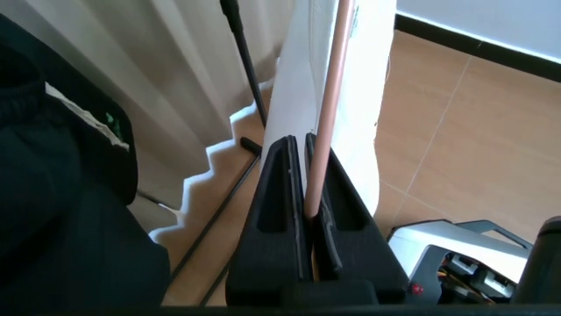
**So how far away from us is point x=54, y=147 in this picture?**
~31.0 centimeters.

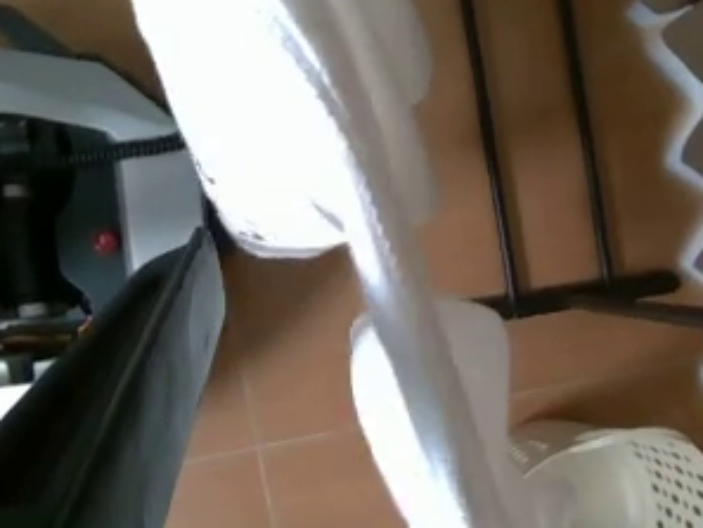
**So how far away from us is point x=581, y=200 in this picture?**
~126.5 centimeters.

